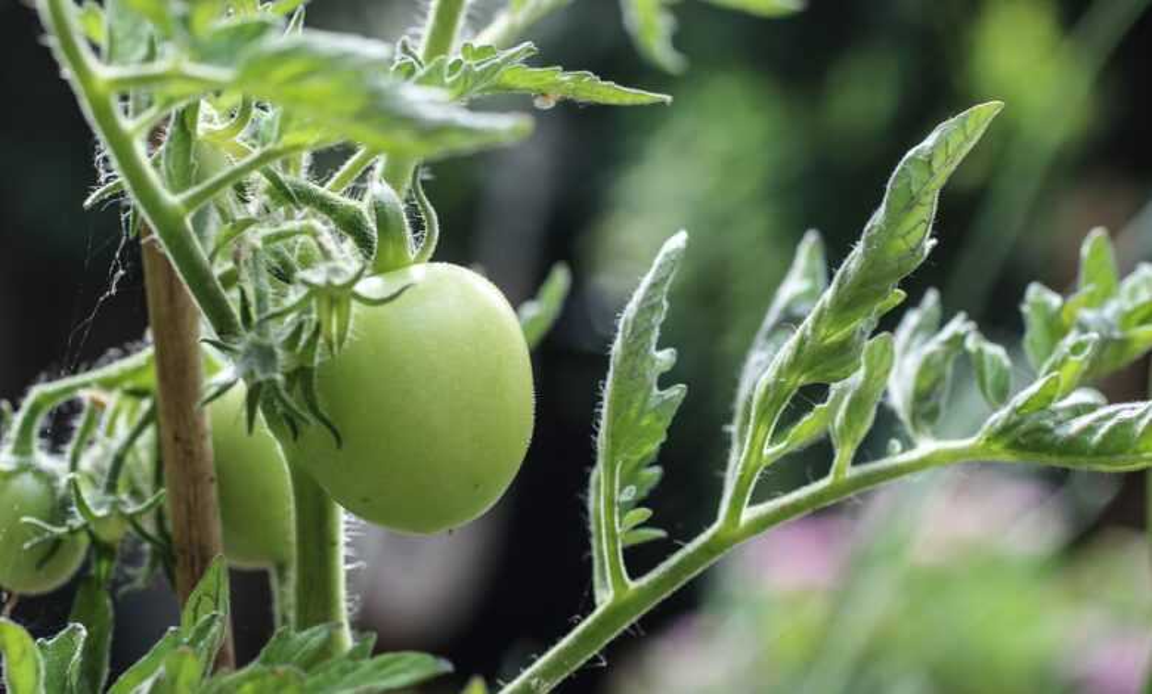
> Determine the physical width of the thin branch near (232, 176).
The estimated width of the thin branch near (232, 176) is 0.3 centimeters.
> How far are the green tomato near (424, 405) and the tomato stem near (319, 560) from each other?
Going straight from the green tomato near (424, 405) to the tomato stem near (319, 560) covers 6.8 centimeters.
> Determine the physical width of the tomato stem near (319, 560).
The real width of the tomato stem near (319, 560) is roughly 1.2 centimeters.
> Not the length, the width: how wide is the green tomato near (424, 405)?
The width of the green tomato near (424, 405) is 5.0 centimeters.
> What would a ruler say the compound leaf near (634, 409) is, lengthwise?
The overall length of the compound leaf near (634, 409) works out to 9.0 centimeters.
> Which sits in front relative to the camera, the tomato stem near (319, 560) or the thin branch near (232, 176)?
Measured from the camera, the closer of the tomato stem near (319, 560) and the thin branch near (232, 176) is the thin branch.
